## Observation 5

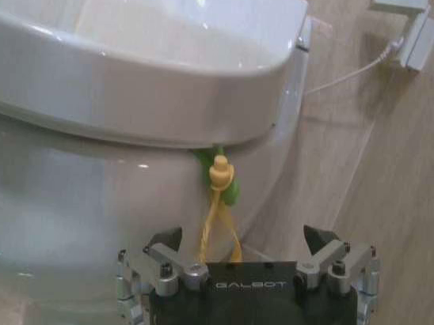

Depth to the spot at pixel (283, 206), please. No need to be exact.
32 inches
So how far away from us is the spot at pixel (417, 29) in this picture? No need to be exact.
22 inches
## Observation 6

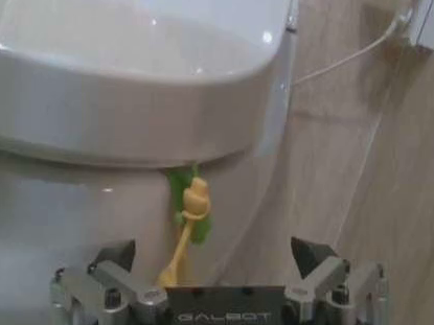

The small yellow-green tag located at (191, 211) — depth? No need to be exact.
9 inches
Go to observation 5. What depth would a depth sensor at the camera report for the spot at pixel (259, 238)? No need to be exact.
33 inches
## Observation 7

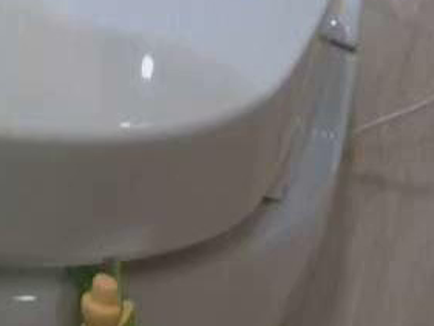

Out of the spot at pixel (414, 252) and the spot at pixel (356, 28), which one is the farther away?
the spot at pixel (414, 252)
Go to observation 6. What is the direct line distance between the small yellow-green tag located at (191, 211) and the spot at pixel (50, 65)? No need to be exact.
4 inches
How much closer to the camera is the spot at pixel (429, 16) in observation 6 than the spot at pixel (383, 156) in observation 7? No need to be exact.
6 inches
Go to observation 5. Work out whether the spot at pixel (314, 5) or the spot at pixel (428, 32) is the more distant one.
the spot at pixel (314, 5)
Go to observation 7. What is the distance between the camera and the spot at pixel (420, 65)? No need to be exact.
31 inches
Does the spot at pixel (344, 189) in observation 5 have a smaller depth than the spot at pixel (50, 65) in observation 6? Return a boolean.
false
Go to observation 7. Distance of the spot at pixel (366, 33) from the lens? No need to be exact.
31 inches
